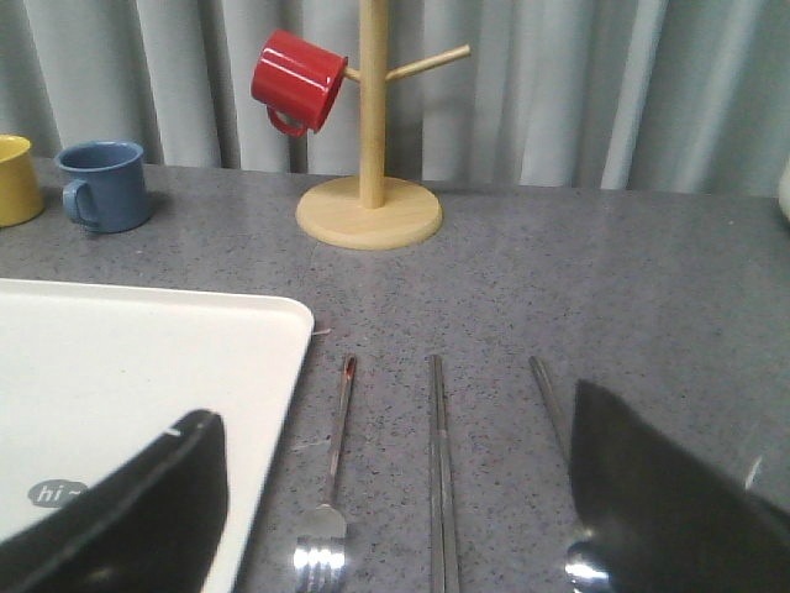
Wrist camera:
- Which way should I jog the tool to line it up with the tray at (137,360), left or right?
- left
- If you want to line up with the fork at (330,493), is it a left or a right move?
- left
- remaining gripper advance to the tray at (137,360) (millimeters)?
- around 279 millimeters
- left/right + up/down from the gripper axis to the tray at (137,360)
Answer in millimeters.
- left: 181 millimeters, down: 129 millimeters
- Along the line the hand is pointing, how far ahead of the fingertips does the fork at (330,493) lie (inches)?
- around 7 inches
